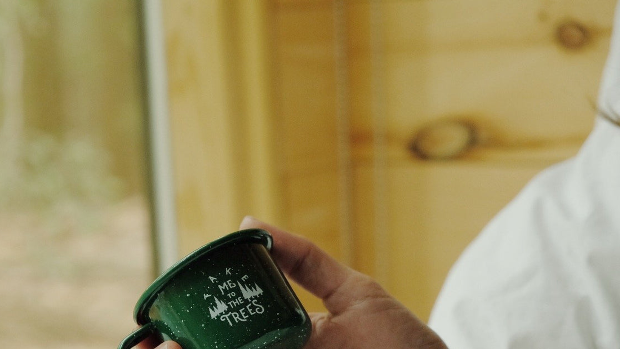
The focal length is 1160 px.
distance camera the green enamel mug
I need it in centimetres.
54.9 cm
